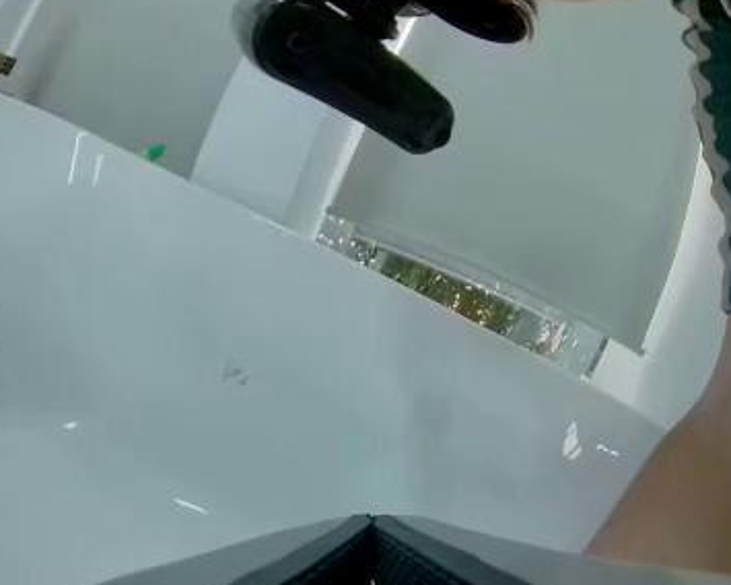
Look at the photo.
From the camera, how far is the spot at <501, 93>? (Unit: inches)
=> Close to 23.7 in.
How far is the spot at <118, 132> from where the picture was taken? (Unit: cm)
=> That's 69.9 cm.
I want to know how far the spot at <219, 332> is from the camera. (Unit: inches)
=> Approximately 16.1 in.
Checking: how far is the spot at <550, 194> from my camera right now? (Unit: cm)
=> The depth is 59.2 cm.
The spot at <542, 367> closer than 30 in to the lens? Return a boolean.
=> True
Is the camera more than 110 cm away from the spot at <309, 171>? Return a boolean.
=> False
